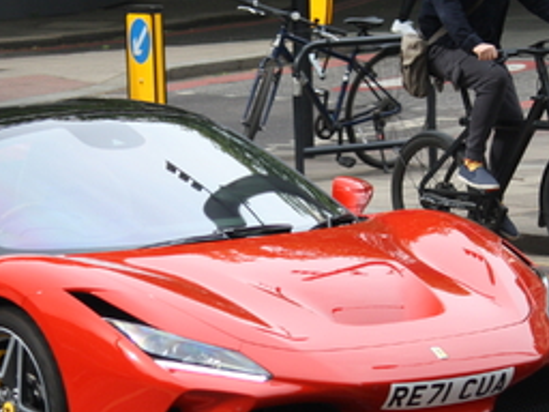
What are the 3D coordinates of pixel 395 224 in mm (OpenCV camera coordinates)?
(404, 61, 7136)

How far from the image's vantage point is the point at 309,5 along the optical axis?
1476 cm

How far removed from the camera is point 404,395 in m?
5.95

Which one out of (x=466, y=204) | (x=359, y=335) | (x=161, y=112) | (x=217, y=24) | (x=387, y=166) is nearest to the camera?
(x=359, y=335)

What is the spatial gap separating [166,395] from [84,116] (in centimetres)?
172

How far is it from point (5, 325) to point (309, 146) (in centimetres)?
793

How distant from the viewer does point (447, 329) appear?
619 centimetres

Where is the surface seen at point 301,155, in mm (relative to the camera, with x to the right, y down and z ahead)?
(177, -333, 14097)

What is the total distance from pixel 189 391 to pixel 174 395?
0.04 metres

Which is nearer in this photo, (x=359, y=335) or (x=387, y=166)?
(x=359, y=335)

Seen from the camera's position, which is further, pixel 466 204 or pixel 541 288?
pixel 466 204

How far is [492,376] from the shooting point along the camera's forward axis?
6112 mm

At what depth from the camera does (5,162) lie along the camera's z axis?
6.93 metres

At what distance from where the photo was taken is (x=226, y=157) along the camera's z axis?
7.30m

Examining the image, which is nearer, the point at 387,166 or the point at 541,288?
the point at 541,288

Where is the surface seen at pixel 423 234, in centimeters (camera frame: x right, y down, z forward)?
(48, 9, 696)

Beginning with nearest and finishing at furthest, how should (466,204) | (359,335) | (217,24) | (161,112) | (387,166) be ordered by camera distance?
(359,335), (161,112), (466,204), (387,166), (217,24)

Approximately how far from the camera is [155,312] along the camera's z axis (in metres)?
6.00

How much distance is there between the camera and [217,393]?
582 centimetres

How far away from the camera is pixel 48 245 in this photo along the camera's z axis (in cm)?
659

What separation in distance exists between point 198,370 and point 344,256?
880 mm

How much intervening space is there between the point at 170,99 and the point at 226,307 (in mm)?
13917

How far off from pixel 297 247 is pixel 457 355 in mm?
755
